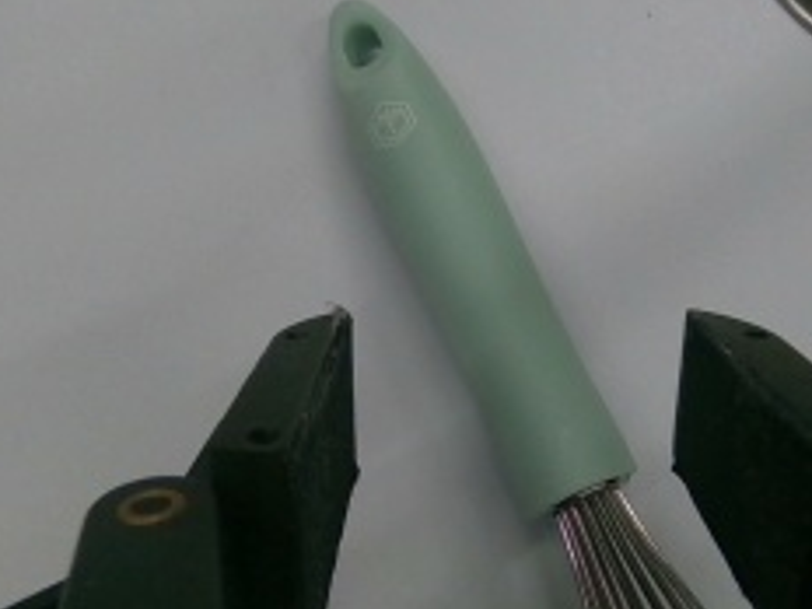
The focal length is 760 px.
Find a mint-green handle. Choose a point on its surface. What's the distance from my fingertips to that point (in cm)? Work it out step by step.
Where the fingertips would meet: at (502, 379), depth ≈ 11.4 cm
Mint-green handle: at (565, 449), depth ≈ 13.3 cm
Ahead = object depth - fingertip depth = 13.3 - 11.4 = 1.9 cm
Right of the fingertips ≈ 1.3 cm
Down from the fingertips ≈ 1.3 cm
Total distance = √(ahead² + right² + down²) = √(1.9² + 1.3² + 1.3²) = 2.6 cm
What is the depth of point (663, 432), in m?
0.16
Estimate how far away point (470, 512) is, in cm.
15.5
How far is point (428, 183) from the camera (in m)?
0.15
